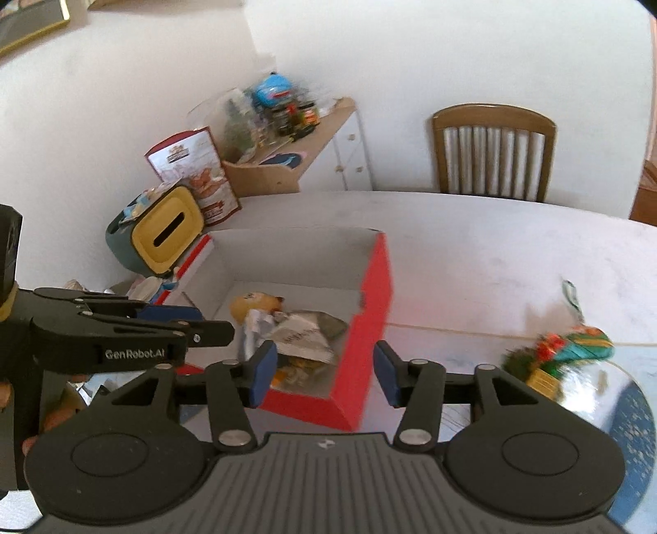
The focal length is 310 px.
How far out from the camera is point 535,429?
0.050 meters

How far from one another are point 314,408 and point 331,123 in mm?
948

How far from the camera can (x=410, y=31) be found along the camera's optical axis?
79.3 cm

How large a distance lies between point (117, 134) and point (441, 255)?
2.548 feet

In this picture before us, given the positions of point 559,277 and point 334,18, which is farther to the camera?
point 334,18

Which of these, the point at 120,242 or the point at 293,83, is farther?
the point at 293,83

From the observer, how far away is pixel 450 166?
1038 millimetres

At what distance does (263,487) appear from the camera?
0.042 meters

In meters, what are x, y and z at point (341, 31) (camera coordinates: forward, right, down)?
(0.868, 0.060, -0.889)

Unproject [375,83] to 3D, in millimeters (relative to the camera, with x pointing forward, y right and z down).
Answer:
(995, 189, -724)

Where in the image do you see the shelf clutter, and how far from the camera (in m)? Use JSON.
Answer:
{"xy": [271, 107], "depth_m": 1.006}

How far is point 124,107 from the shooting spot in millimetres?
572

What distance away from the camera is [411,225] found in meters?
0.521

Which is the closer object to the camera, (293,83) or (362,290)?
(362,290)

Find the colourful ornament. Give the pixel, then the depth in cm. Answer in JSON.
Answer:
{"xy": [563, 349], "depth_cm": 26.0}

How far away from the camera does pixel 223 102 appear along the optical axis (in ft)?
2.641

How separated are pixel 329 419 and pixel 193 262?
0.299 m

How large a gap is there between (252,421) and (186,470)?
33.8 cm

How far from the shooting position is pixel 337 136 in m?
0.929
